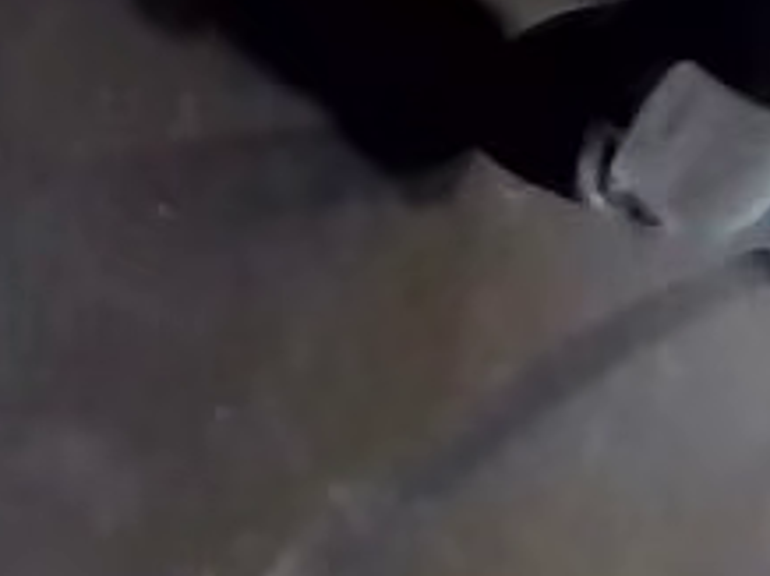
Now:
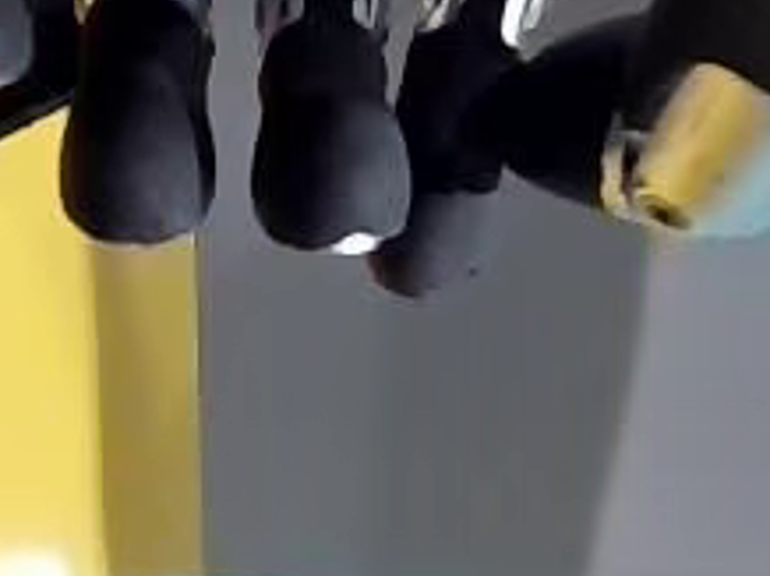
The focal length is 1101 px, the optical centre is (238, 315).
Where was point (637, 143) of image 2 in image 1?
on the gripper
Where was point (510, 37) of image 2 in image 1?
on the gripper
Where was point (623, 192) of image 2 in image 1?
on the gripper
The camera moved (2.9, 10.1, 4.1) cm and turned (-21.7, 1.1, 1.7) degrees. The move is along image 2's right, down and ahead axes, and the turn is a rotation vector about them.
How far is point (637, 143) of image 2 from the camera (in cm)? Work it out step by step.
Match in image 1: it moves with the camera, so can't triangulate
Depth ≈ 10.3 cm
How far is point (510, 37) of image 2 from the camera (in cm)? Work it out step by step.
Match in image 1: it moves with the camera, so can't triangulate
Depth ≈ 12.3 cm
